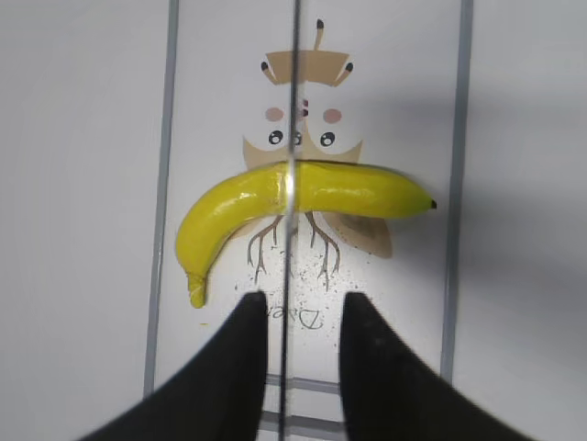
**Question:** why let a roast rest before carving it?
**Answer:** Resting helps the meat hold on to its juices when it's cut.

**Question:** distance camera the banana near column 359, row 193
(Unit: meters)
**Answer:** Roughly 0.288 meters.

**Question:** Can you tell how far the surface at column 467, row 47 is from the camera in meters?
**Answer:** Roughly 0.309 meters.

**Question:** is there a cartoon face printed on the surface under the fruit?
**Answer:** Yes, there's a cartoon face with eyes and pink cheeks.

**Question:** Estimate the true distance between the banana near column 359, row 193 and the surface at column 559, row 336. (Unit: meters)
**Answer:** Roughly 0.166 meters.

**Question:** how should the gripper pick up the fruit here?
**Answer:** Close gently around its middle, across the narrow width, so it doesn't get squashed.

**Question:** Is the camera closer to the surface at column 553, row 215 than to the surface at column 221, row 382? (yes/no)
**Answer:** No.

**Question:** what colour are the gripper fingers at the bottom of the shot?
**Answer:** Black

